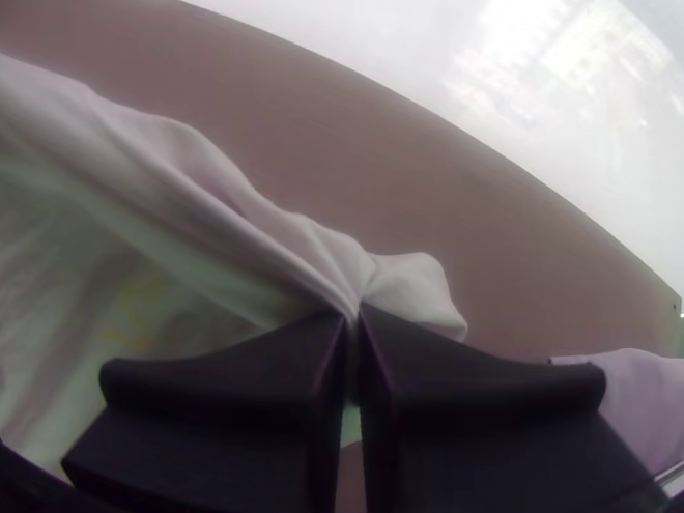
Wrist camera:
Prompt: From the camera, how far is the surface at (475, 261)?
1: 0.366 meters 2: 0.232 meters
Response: 2

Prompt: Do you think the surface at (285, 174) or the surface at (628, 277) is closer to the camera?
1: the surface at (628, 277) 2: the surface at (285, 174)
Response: 2

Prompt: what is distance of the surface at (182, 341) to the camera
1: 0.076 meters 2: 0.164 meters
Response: 2

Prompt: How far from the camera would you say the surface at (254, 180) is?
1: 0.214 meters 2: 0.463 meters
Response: 1

